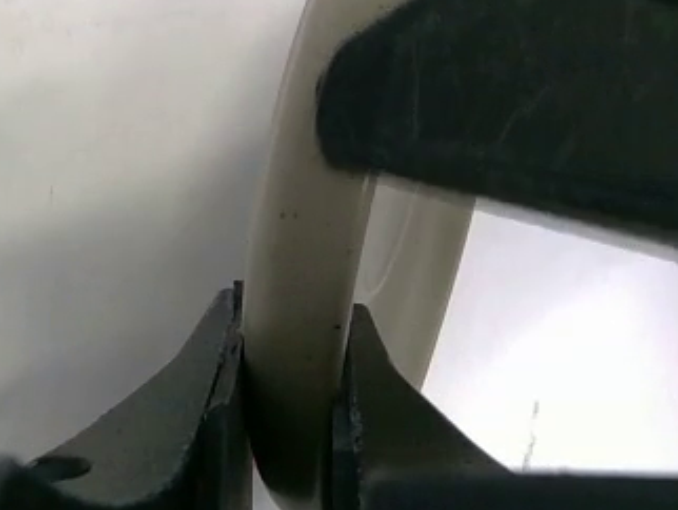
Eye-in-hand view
Pixel 34,283 lies at roughly 164 millimeters from the camera.
The range from the camera to pixel 291,357 is 102 millimeters.
The distance between the lens and pixel 361,416 is 91 millimeters.
In camera coordinates, pixel 116,380 has a depth of 173 millimeters.
From where the picture was taken, pixel 264,336 is about 103 millimeters away.
In this image, the depth of pixel 624,159 is roughly 72 millimeters.
Pixel 34,283 lies at a distance from pixel 350,17 of about 99 millimeters.
The estimated depth of pixel 350,17 from the camera is 94 millimeters.
